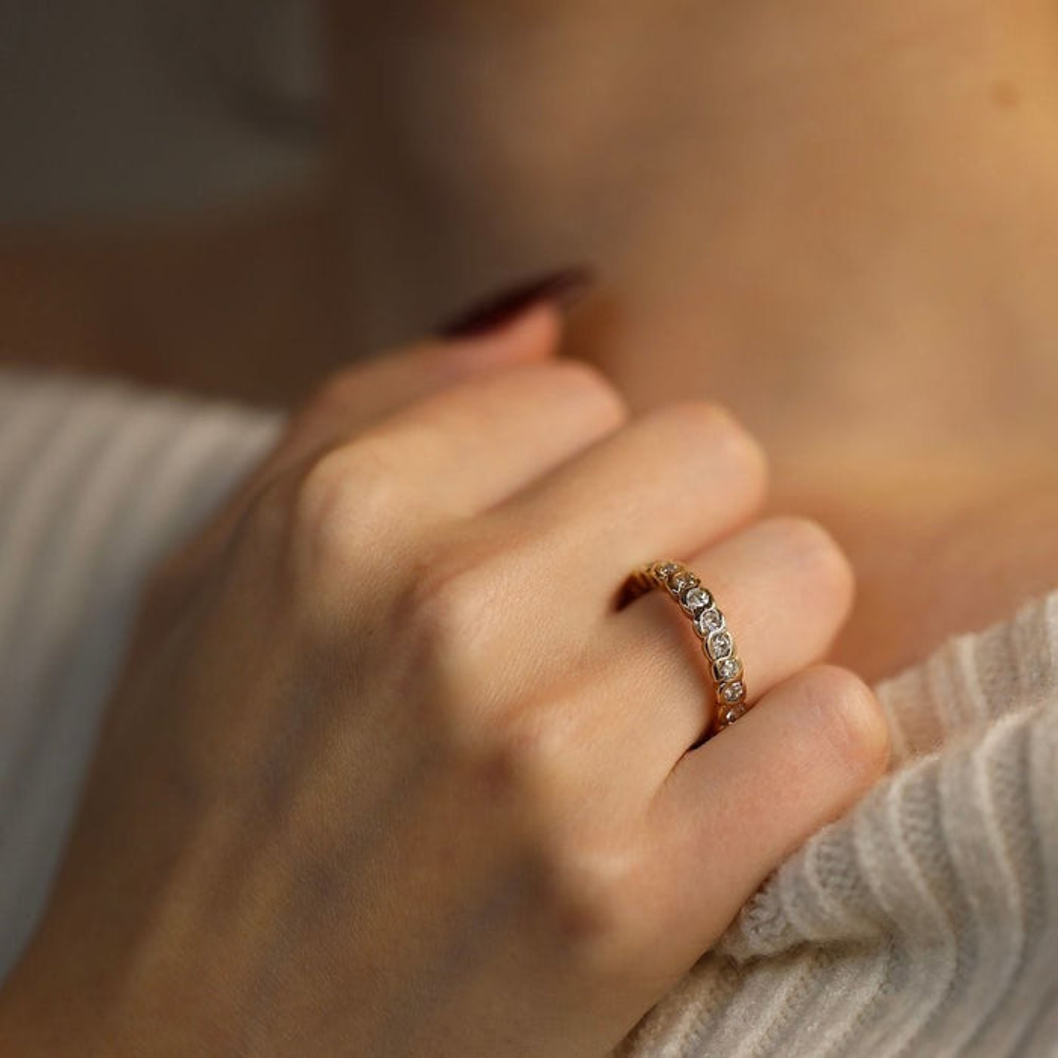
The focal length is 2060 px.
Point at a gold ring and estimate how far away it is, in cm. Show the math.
Pixel: (702, 627)
Edge pixels: (659, 563), (745, 709)
Apparent size = √((745 - 659)² + (709 - 563)²) = 169 px
Actual size ≈ 1.8 cm
Depth = focal length · actual size / apparent size = 2060 · 1.8 / 169 = 21.9 cm
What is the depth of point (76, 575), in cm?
29.5
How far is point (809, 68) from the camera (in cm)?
28.8
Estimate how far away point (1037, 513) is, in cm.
24.1
